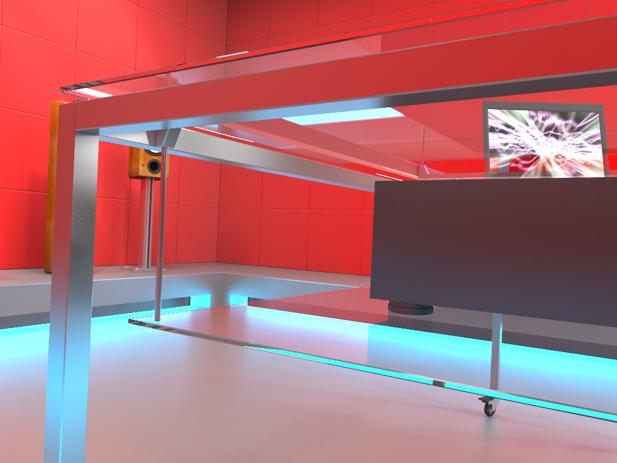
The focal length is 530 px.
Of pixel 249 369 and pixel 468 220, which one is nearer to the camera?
pixel 468 220

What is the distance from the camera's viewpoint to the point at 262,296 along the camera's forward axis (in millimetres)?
3628

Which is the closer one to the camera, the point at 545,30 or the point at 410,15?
the point at 545,30

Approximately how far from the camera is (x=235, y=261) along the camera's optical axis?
190 inches

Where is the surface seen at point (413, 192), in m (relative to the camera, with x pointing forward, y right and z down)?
(0.61, 0.12, -0.04)

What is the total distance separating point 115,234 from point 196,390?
2448mm

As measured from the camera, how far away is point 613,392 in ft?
1.11

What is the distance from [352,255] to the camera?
4162 millimetres

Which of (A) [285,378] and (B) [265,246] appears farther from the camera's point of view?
(B) [265,246]

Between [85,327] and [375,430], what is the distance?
1.27 m

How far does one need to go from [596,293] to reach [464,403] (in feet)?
4.85

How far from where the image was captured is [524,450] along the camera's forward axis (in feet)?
4.81

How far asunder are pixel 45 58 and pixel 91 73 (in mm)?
344

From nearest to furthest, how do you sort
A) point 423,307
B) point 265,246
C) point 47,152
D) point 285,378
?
1. point 423,307
2. point 285,378
3. point 47,152
4. point 265,246

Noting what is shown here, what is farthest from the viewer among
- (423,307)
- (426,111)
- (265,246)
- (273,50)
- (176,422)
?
(265,246)

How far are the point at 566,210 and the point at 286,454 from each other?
1.08 m

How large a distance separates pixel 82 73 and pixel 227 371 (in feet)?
8.61

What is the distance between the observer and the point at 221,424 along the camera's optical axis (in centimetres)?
156

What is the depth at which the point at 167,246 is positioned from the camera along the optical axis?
14.6 feet

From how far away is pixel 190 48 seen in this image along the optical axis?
4569 mm

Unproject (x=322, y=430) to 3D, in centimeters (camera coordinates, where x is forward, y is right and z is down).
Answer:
(155, 4, 57)

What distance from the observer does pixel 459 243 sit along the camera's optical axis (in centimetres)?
58

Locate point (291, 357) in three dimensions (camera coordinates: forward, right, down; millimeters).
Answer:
(2409, -77, 569)
